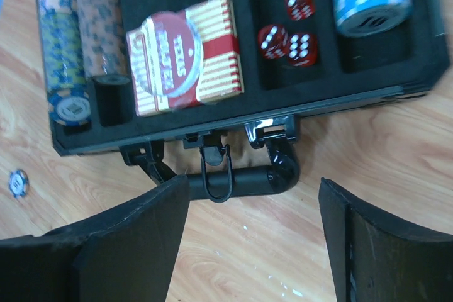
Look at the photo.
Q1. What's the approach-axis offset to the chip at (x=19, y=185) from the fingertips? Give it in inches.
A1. Looks like 4.5 in.

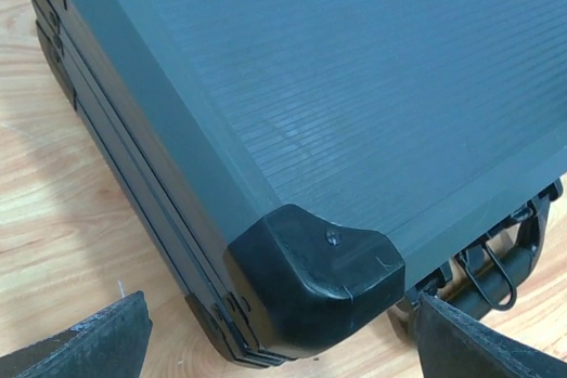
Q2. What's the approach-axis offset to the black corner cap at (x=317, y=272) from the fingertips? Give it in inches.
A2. Looks like 0.4 in.

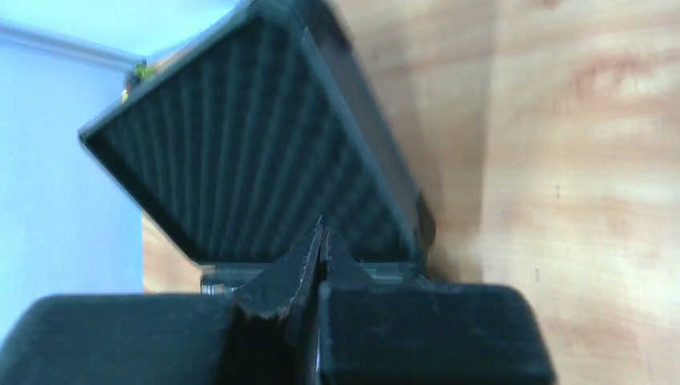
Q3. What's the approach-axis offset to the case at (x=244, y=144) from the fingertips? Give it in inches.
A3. Looks like 5.1 in.

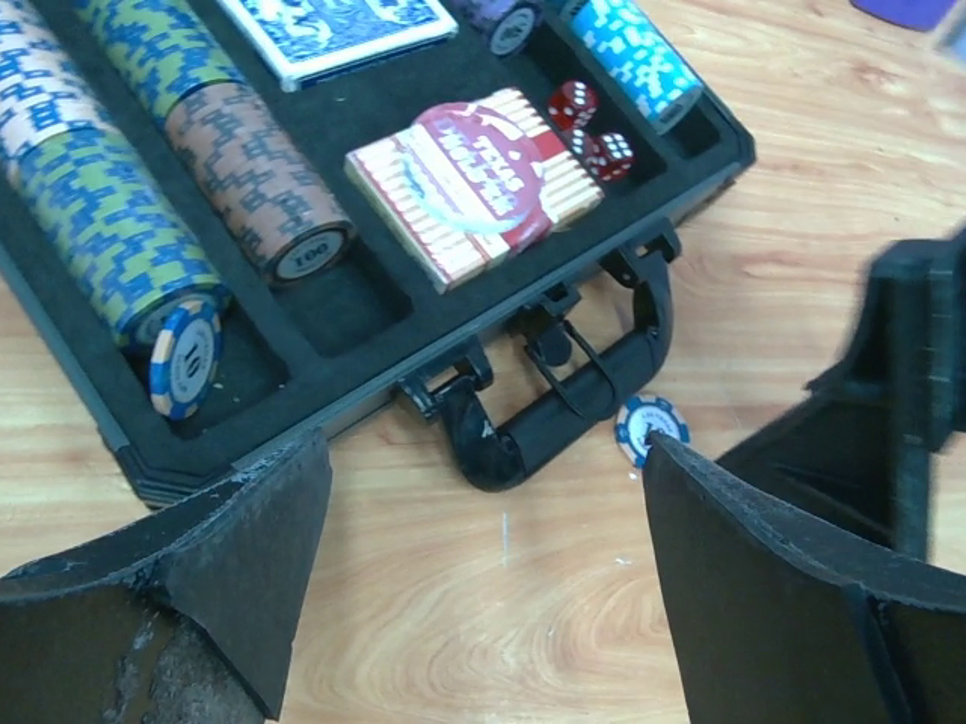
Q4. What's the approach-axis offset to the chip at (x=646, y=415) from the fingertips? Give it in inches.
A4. Looks like 3.9 in.

